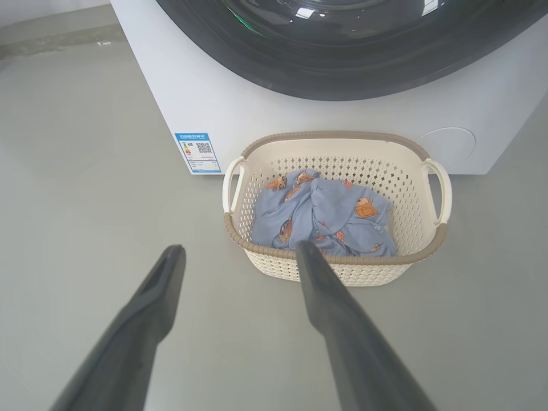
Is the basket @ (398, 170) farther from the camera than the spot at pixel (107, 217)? no
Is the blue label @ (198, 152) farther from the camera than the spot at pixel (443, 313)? yes
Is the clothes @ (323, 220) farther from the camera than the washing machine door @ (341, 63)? yes
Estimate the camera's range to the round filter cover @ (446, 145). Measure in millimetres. 484
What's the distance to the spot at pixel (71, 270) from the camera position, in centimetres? 51.0
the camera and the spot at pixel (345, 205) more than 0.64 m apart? no
